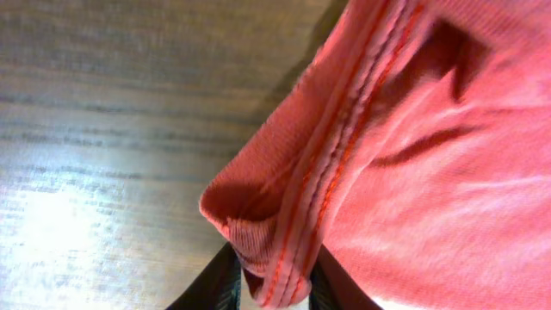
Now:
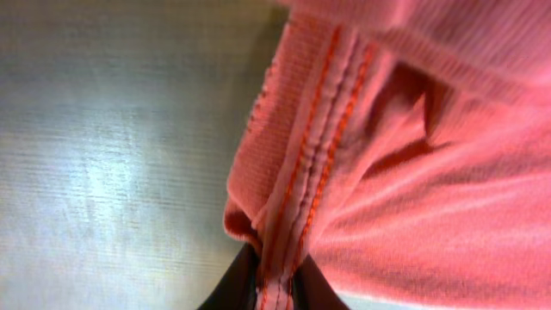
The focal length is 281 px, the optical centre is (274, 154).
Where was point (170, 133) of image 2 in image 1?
[158, 192]
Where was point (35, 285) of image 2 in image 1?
out of view
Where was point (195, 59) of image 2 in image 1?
[188, 135]
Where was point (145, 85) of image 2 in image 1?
[142, 152]
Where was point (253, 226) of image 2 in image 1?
on the gripper
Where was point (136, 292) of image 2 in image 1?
out of view
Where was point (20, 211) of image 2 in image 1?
out of view
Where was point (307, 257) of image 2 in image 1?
on the gripper
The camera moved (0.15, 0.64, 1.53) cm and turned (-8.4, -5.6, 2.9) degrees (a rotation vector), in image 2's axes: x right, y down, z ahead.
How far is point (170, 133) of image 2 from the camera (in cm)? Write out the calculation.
Same point in image 1: (158, 192)
Lens distortion: small
Without the rotation = (158, 192) rotated by (8.4, 5.6, -2.9) degrees = (191, 155)
Disparity in y = 155 - 133 = 22 px
Pixels from centre = 155 - 154 = 1 px
Depth = (focal length · move down - pixels from centre · move ahead) / disparity = (281 · 0.64 - 1 · 1.53) / 22 = (179.84 - 1.53) / 22 = 178.31 / 22 = 8.1 cm
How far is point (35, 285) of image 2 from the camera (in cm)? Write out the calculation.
Same point in image 1: out of view, so can't triangulate
Depth ≈ 12.1 cm
